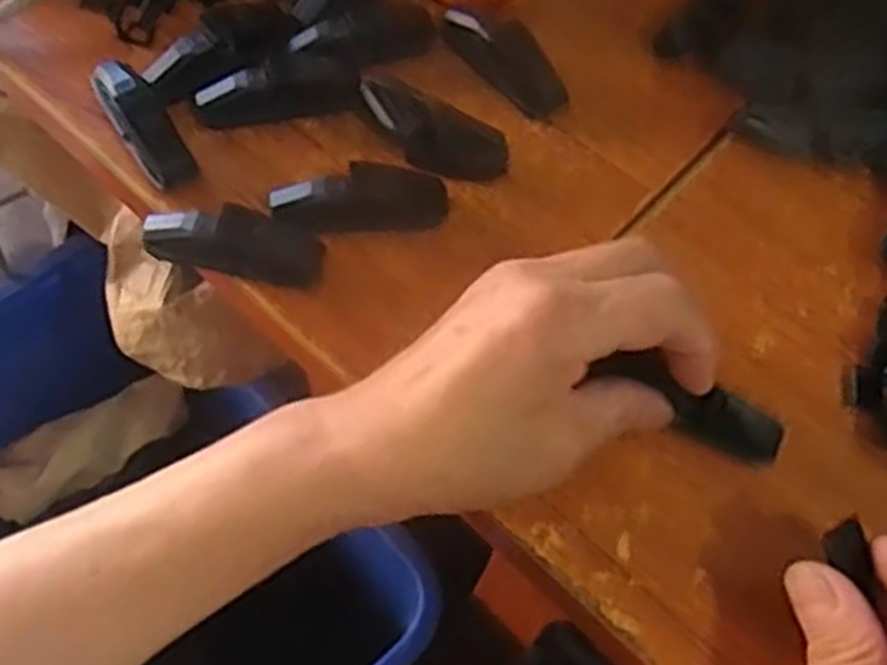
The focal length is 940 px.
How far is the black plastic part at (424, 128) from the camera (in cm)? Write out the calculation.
Opposite edges: (358, 89), (507, 164)
Physical size: about 7.3 cm
Size in pixels = sqrt((507 - 358)^2 + (164 - 89)^2) = 167 px
Distance = focal length * physical size / size in pixels = 940 * 7.3 / 167 = 41.1 cm
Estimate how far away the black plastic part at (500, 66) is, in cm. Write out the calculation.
Opposite edges: (452, 8), (560, 109)
Physical size: about 7.0 cm
Size in pixels = sqrt((560 - 452)^2 + (109 - 8)^2) = 148 px
Distance = focal length * physical size / size in pixels = 940 * 7.0 / 148 = 44.5 cm
